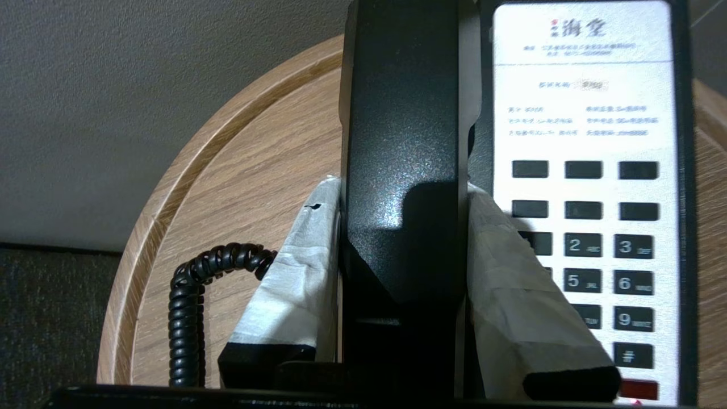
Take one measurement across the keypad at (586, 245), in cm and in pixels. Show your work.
Real span ≈ 1.5 cm
Endpoints: (564, 245), (601, 245)
Span in the image = 601 - 564 = 37 px
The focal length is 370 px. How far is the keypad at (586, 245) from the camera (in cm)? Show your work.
Depth = focal length * real span / span in the image = 370 * 1.5 / 37 = 15.0 cm
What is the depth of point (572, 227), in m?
0.157
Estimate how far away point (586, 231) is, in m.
0.156
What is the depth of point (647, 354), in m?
0.152
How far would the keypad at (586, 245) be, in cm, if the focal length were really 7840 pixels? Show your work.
Depth = focal length * real span / span in the image = 7840 * 1.5 / 37 = 317.8 cm
